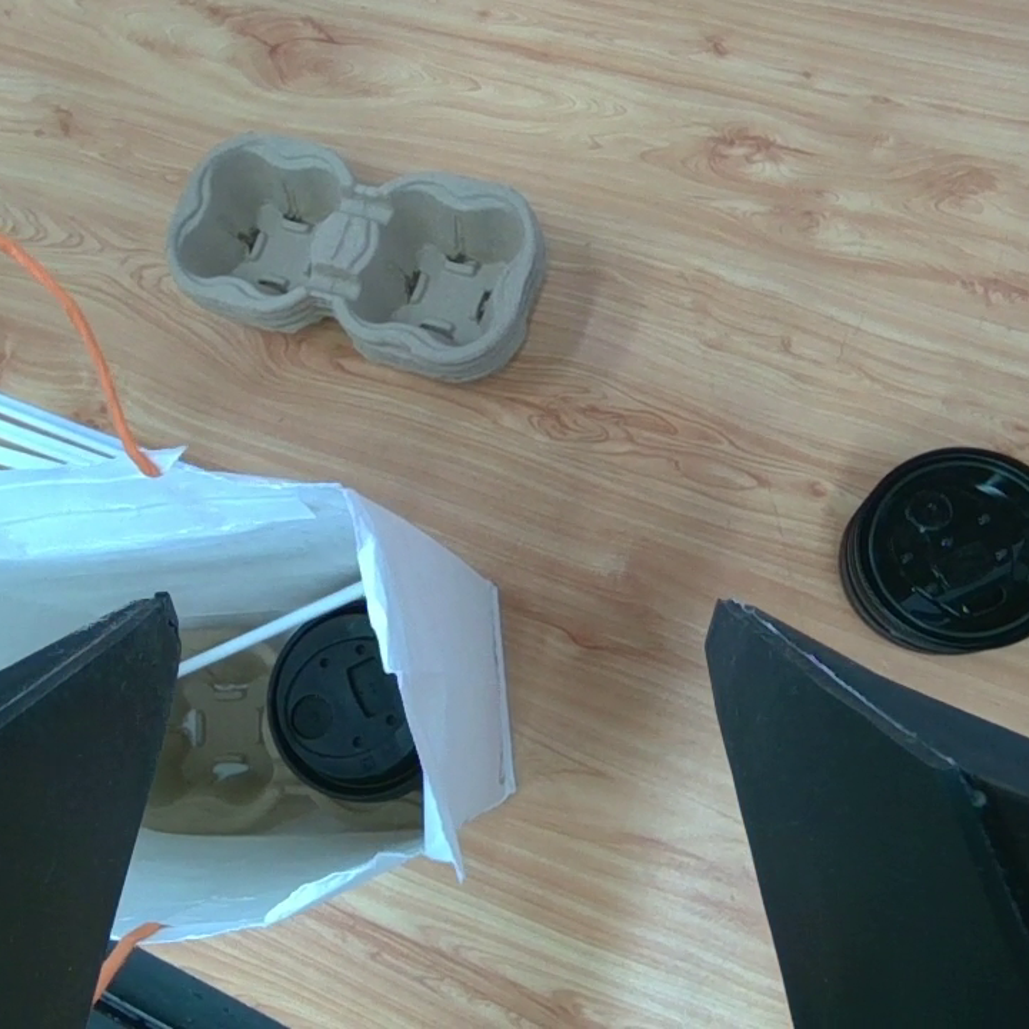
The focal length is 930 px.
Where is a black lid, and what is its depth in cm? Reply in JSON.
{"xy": [961, 538], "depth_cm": 41.3}
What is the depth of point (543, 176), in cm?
56.2
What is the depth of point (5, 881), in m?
0.093
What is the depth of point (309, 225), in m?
0.558
